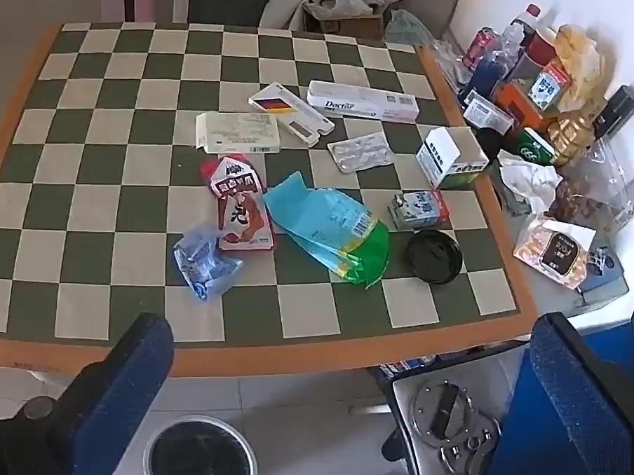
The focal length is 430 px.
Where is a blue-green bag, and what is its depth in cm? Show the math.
Pixel: (334, 226)
Opposite edges: (278, 184), (386, 270)
Size in the image = √((386 - 278)² + (270 - 184)²) = 138 px
Actual size ≈ 20.0 cm
Distance = focal length × actual size / size in the image = 430 × 20.0 / 138 = 62.3 cm
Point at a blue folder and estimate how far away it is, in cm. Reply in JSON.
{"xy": [552, 450], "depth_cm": 65.3}
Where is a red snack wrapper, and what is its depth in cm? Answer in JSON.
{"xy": [238, 211], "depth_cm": 60.1}
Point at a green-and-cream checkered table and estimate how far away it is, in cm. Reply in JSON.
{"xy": [122, 164], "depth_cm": 58.9}
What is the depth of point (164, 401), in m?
1.003
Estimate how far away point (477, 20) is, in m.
1.285
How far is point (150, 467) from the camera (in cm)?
68.9
